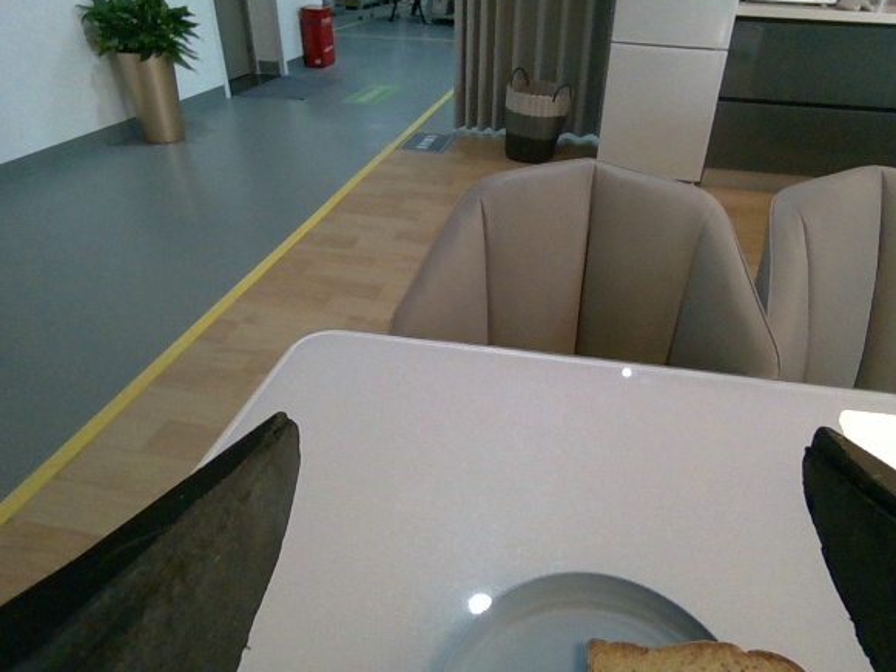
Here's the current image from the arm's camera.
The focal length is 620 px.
Question: How far is the plate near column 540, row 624 from my fingertips (mm)? Just the number.
Answer: 386

